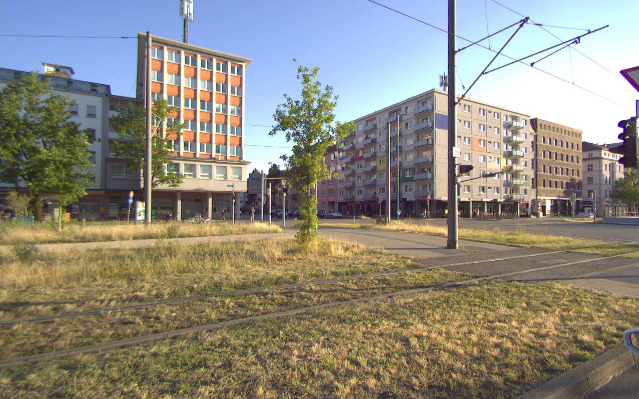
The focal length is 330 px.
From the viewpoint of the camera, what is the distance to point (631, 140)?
740 centimetres

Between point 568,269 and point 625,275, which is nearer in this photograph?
point 625,275

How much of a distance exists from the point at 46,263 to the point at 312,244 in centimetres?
669

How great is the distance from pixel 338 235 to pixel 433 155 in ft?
148

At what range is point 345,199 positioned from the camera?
77.6m

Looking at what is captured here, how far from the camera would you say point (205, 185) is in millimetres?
44791

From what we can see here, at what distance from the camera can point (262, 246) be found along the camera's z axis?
10537 mm

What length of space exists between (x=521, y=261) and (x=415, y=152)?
5169 centimetres

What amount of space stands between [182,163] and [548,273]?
4382 centimetres

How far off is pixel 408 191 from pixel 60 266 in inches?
2218

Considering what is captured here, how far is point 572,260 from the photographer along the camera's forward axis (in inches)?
355

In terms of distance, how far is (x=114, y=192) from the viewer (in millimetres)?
45358

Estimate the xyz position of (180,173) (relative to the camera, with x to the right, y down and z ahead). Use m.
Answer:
(-16.02, -3.11, 37.11)

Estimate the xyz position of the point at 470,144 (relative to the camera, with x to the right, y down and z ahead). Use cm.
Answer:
(2727, -1007, 6001)

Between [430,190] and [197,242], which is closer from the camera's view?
[197,242]

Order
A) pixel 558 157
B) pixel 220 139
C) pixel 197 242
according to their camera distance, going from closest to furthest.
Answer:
pixel 197 242 → pixel 220 139 → pixel 558 157

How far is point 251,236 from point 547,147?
81.2m

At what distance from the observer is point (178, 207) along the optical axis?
4531 centimetres

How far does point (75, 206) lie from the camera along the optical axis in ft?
140

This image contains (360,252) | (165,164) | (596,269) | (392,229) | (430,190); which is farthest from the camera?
(430,190)

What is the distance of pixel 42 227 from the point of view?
51.0 feet

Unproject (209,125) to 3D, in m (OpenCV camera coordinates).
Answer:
(-15.75, -10.21, 45.71)

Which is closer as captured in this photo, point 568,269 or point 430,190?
point 568,269
